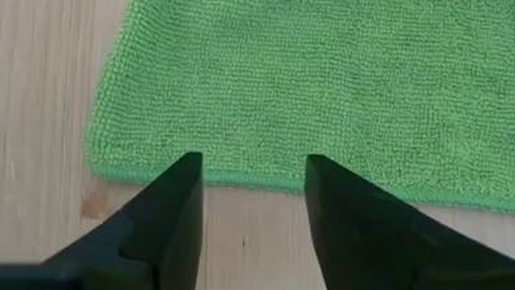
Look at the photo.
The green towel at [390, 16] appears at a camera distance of 0.17 m.
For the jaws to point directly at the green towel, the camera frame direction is up.
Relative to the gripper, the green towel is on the right.
